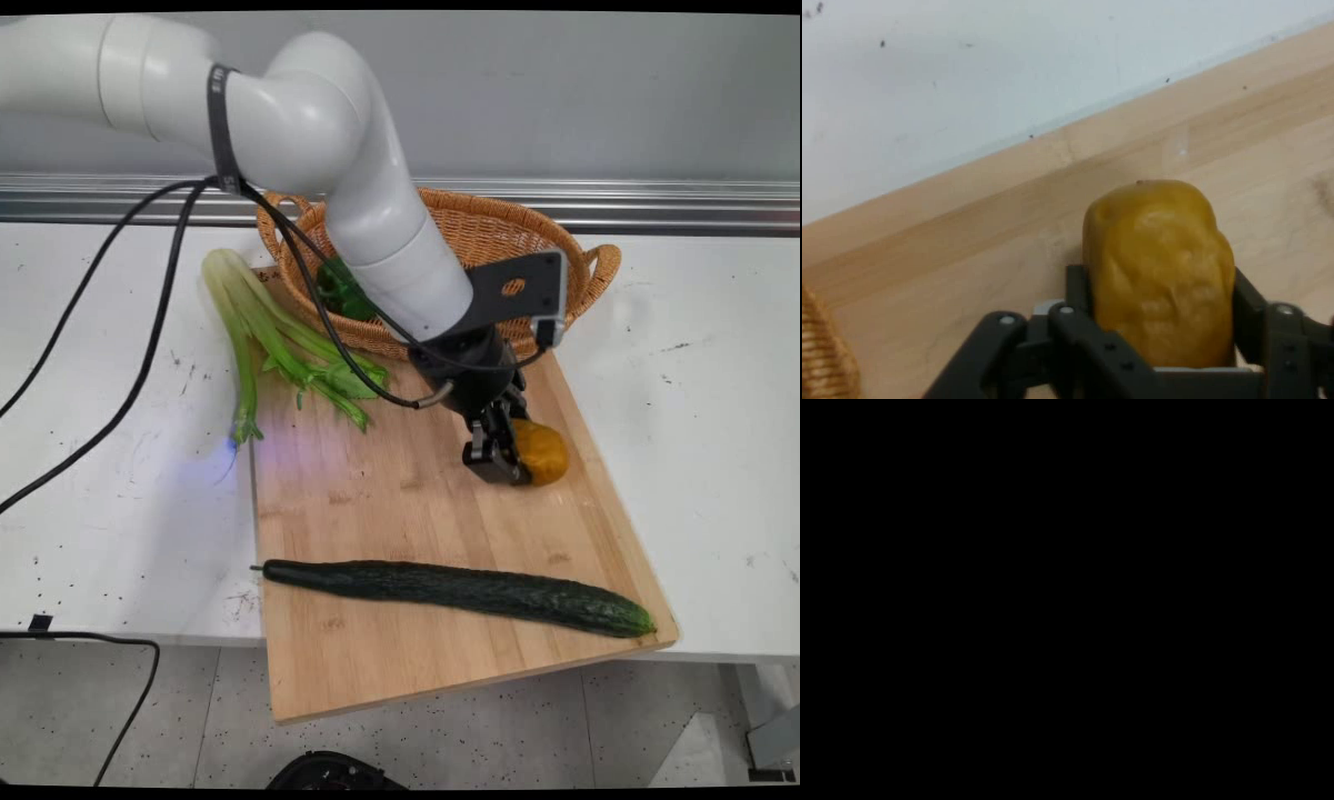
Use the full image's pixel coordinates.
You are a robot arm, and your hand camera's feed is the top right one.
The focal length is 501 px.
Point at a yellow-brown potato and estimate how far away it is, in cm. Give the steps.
Position in the image: (1159, 270)
Edges: (1089, 274), (1234, 274)
Size in the image = 1234 - 1089 = 145 px
Real size ~ 4.4 cm
Depth = focal length * real size / size in the image = 501 * 4.4 / 145 = 15.2 cm
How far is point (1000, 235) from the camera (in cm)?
24.0
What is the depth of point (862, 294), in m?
0.233
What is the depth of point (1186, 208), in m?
0.158
